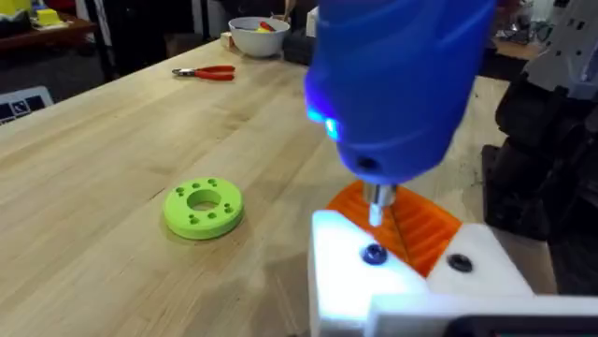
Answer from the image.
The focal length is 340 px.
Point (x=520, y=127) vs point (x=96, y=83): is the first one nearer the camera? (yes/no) Yes
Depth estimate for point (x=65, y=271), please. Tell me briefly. 32.3 cm or so.
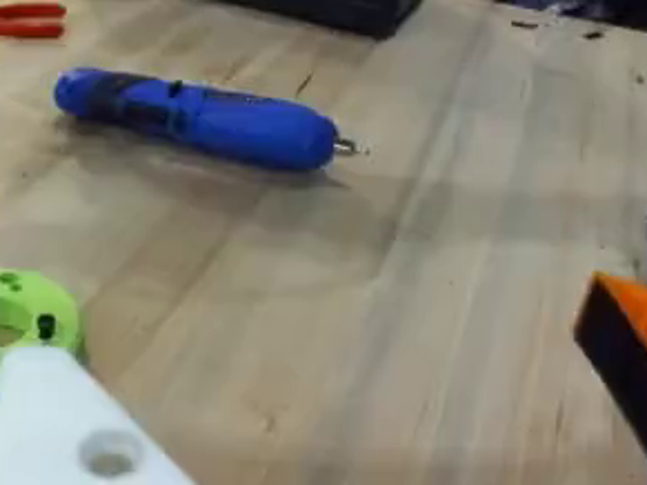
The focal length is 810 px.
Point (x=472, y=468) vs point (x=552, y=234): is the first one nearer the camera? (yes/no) Yes
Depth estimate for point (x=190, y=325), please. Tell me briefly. 42.1 cm or so.
